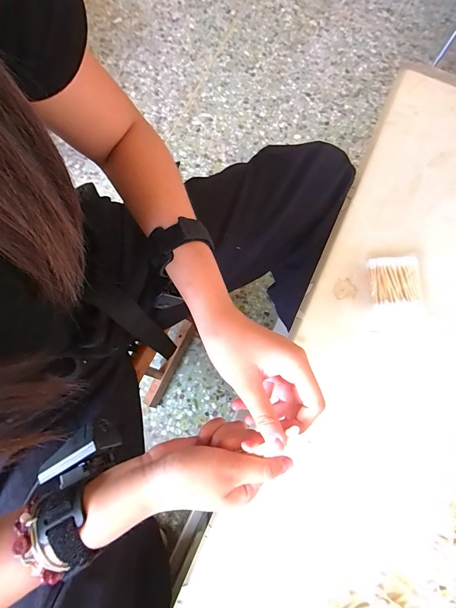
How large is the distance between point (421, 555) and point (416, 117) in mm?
582

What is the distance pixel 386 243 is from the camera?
41.6cm

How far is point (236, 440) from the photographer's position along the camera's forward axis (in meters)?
0.247

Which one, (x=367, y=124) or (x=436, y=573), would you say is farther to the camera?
(x=367, y=124)

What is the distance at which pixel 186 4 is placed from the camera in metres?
1.009

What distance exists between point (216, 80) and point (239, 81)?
0.071 meters

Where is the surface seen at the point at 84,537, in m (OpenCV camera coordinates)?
(-0.102, 0.166, 0.216)

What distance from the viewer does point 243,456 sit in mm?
236

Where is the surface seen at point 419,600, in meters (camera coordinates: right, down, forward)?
(0.208, 0.323, 0.330)

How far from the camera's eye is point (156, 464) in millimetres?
229

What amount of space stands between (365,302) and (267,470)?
25.3 centimetres

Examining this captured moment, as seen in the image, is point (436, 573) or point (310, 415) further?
point (436, 573)

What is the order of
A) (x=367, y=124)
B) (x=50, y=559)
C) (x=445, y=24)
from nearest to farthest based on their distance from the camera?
(x=50, y=559) < (x=367, y=124) < (x=445, y=24)

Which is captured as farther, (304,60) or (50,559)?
(304,60)

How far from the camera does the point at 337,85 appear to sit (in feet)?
3.175

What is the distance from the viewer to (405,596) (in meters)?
0.331

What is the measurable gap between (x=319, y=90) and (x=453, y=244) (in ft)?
2.636

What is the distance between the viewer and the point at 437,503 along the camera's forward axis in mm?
356

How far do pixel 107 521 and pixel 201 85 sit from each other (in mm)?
1103

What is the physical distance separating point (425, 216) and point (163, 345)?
432mm

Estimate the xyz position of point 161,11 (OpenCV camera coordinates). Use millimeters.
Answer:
(-218, -961, 998)

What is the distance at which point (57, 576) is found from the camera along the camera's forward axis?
221 millimetres

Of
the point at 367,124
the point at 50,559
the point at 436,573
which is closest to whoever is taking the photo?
the point at 50,559
